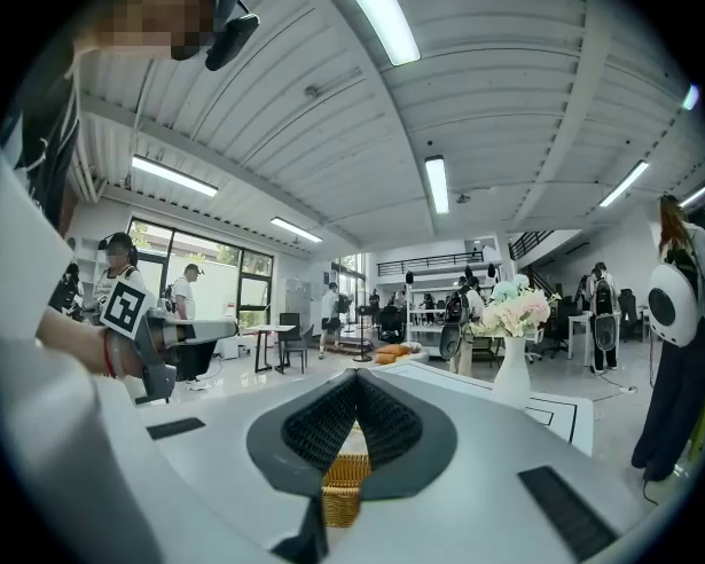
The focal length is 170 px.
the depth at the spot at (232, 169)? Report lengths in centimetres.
Roughly 179.3 cm from the viewpoint.
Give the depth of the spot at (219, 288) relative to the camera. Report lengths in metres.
Roughly 3.447 m.
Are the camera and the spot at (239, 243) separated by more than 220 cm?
yes
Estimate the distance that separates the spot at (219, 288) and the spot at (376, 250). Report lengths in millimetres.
It comes to 3989 mm.
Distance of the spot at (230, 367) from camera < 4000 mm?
yes
